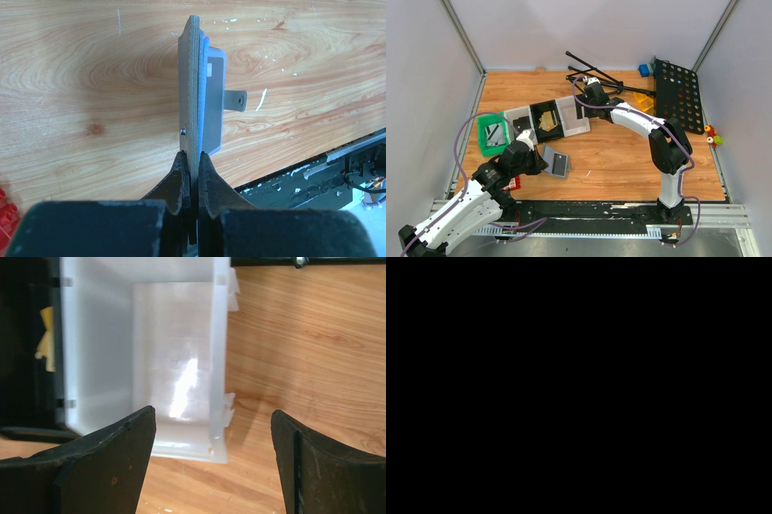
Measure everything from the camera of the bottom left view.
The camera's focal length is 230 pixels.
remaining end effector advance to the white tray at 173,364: 3.3 inches
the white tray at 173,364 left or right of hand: left
